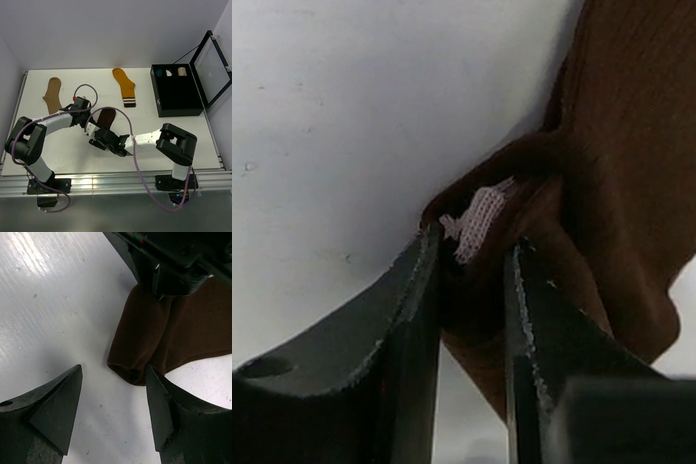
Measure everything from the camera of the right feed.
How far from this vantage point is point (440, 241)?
144mm

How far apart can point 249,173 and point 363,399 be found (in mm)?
90

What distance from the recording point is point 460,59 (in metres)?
0.143

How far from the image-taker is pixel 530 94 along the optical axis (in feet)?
0.505

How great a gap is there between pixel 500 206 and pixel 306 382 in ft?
0.276

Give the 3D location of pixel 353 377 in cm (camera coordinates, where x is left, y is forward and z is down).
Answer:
(1.1, 7.1, 1.5)

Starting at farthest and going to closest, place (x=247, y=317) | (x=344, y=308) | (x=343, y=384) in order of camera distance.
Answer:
(x=247, y=317) → (x=344, y=308) → (x=343, y=384)

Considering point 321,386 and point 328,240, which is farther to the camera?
point 328,240

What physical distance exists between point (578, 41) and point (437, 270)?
0.207ft

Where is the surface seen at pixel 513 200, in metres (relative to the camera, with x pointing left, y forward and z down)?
(-0.011, 0.149, -0.007)

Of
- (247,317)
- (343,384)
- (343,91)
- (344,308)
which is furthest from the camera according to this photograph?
(247,317)

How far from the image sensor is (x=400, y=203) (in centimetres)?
15.7

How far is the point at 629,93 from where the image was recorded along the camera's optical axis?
0.516ft

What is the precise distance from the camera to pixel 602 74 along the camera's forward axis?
151mm

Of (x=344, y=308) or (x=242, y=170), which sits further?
(x=242, y=170)

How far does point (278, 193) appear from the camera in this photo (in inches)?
5.69

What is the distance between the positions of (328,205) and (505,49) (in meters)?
0.053

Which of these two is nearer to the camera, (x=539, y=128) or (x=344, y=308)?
(x=344, y=308)

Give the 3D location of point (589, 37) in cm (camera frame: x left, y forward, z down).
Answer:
(-2.9, 14.6, -4.5)

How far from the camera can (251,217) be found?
0.145 metres

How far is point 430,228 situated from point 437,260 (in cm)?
1.9

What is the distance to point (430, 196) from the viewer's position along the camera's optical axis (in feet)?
0.522

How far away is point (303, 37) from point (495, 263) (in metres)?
0.063
